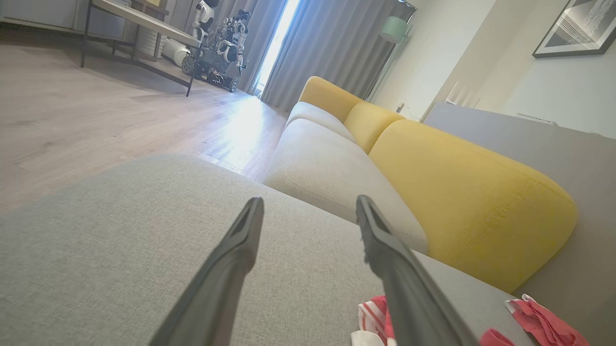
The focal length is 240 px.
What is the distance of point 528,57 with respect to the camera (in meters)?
1.431

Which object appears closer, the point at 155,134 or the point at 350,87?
the point at 155,134

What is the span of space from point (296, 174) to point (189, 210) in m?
0.400

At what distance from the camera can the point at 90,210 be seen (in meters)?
0.256

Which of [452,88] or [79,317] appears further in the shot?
[452,88]

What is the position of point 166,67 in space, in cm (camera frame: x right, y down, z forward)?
(-161.6, -133.6, 263.4)

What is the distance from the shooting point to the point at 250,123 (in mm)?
2209

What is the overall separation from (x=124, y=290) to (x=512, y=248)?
2.968ft

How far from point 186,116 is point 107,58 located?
1061 mm

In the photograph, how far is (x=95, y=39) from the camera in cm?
205.5

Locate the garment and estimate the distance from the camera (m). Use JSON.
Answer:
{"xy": [375, 312], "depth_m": 0.257}

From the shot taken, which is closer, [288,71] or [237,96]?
[237,96]

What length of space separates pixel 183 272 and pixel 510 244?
84.5 cm

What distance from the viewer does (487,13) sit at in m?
1.575

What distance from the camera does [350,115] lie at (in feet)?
8.852

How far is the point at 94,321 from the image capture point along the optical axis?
169 mm

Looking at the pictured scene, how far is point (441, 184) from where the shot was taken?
34.67 inches

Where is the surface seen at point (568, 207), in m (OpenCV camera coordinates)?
(0.748, 0.070, 0.638)
